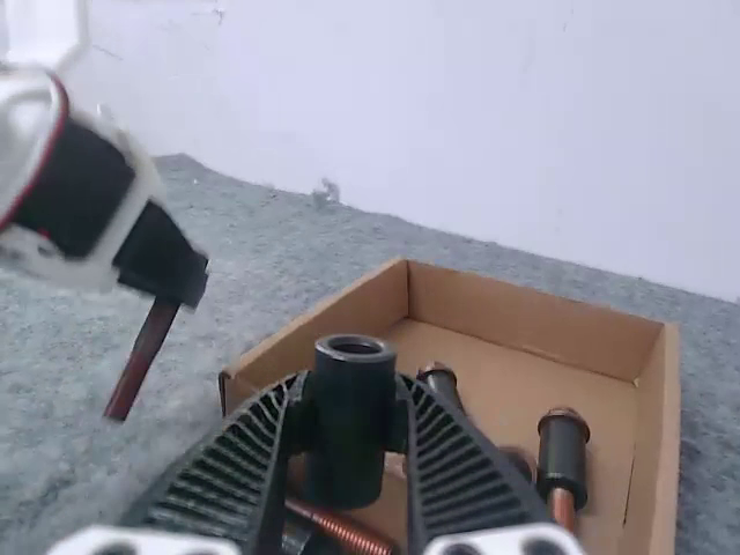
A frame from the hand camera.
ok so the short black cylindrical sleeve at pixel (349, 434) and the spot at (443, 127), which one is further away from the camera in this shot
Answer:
The spot at (443, 127).
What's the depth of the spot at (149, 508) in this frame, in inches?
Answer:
3.0 in.
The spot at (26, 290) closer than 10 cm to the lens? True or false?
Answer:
False.
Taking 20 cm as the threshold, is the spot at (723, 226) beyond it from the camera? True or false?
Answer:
True.
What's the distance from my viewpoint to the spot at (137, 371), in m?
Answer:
0.195 m.
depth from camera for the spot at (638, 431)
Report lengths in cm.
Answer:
22.6 cm.
